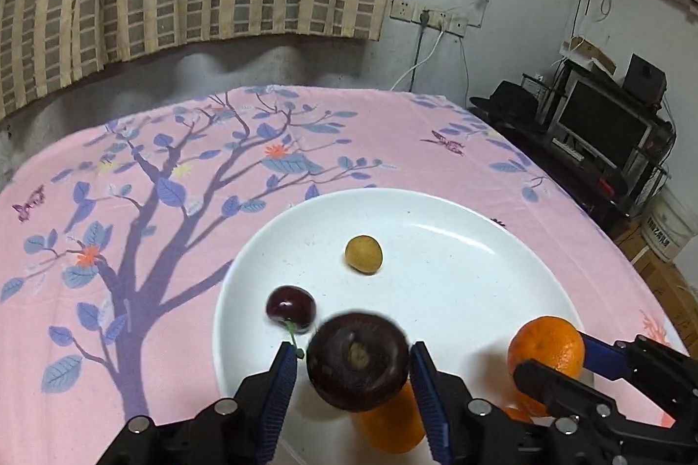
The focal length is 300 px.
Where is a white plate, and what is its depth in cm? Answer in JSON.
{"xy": [454, 267], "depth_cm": 24.1}
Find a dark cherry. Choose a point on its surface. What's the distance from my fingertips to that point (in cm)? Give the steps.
Where the fingertips would meet: at (351, 354), depth ≈ 13.1 cm
Dark cherry: at (291, 310), depth ≈ 16.7 cm
Ahead = object depth - fingertip depth = 16.7 - 13.1 = 3.6 cm
Right of the fingertips ≈ -3.3 cm
Down from the fingertips ≈ -1.5 cm
Straight-line distance = sqrt(ahead^2 + right^2 + down^2) = sqrt(3.6^2 + (-3.3)^2 + (-1.5)^2) = 5.1 cm
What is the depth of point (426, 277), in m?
0.23
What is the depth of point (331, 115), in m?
0.42
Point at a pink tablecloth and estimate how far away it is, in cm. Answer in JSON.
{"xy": [111, 248], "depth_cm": 20.0}
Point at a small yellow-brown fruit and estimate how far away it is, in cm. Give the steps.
Location: (364, 254)
Edges: (346, 245), (382, 263)
Size in the image = sqrt((382 - 346)^2 + (263 - 245)^2) = 40 px
True size ≈ 2.9 cm
Distance = focal length * true size / size in the image = 300 * 2.9 / 40 = 21.8 cm
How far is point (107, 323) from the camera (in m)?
0.16
